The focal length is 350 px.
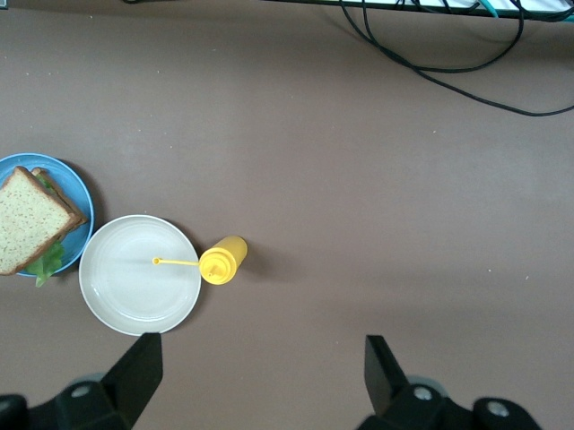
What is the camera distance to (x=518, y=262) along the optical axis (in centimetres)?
57.7

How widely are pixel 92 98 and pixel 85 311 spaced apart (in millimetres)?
357

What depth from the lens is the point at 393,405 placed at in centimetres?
10.0

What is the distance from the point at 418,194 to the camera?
1.871ft

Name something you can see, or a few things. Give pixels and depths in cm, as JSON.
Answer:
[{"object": "sandwich", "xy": [32, 219], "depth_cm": 51.6}, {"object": "blue plate", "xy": [63, 169], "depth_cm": 55.3}]

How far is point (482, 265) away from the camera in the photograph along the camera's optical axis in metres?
0.58

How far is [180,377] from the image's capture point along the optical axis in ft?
1.94

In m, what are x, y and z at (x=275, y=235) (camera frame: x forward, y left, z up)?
(0.574, 0.022, -0.031)

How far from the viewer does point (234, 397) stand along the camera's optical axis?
0.59 m

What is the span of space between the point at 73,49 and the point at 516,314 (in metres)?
0.85

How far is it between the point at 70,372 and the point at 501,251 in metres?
0.76

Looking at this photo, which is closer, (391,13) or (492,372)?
(391,13)

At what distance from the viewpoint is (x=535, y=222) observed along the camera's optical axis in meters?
0.57

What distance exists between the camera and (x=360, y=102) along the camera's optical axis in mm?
562

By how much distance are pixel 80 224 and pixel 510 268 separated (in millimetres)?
713

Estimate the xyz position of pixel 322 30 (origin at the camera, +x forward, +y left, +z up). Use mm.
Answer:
(556, -53, 299)
